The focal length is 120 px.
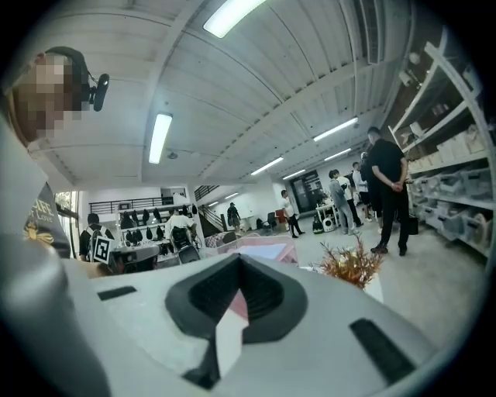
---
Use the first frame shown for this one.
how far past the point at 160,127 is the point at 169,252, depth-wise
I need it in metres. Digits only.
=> 1.15
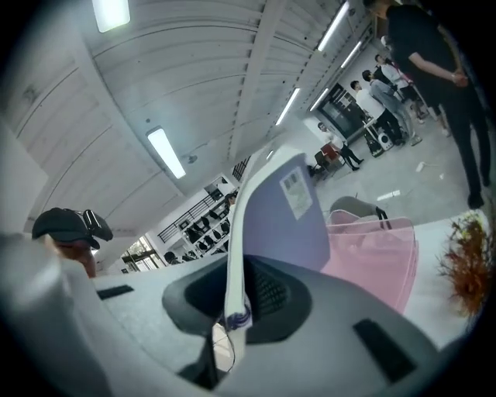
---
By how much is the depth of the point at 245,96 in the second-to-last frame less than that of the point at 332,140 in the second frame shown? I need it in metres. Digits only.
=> 0.94
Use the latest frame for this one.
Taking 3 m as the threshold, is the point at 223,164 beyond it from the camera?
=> Yep.
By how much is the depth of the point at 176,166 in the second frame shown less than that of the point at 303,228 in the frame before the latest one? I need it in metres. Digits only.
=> 2.49
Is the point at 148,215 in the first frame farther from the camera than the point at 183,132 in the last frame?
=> Yep.
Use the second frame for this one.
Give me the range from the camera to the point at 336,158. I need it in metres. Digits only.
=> 3.56
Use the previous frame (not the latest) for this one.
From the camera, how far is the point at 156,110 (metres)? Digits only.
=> 1.25
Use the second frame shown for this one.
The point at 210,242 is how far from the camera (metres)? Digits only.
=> 2.67
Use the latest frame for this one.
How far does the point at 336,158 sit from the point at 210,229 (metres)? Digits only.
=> 4.89
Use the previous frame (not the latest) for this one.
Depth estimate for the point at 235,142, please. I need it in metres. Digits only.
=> 2.66
